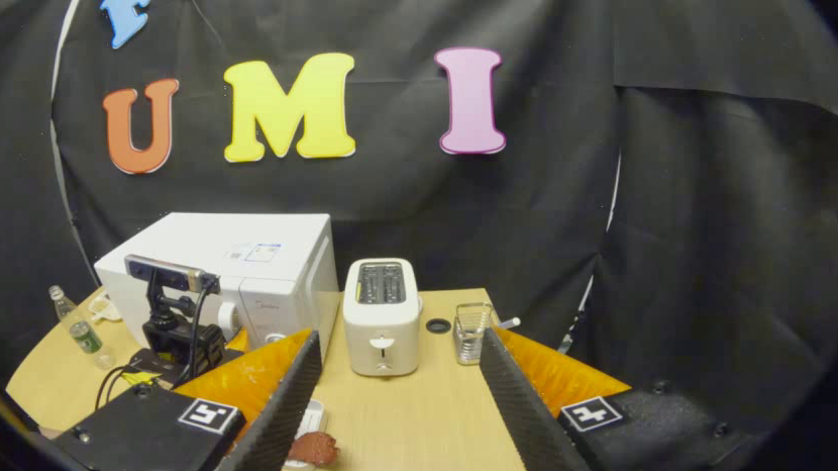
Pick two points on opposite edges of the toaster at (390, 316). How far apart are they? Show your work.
Actual size ≈ 11.5 cm
Edges: (343, 316), (419, 316)
Size in the image = 419 - 343 = 76 px
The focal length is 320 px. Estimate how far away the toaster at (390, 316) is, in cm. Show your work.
Distance = focal length * actual size / size in the image = 320 * 11.5 / 76 = 48.4 cm
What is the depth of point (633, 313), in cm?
65.5
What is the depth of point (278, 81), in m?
0.746
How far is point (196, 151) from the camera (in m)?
0.778
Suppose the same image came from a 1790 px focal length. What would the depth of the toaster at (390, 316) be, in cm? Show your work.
Distance = focal length * actual size / size in the image = 1790 * 11.5 / 76 = 270.9 cm
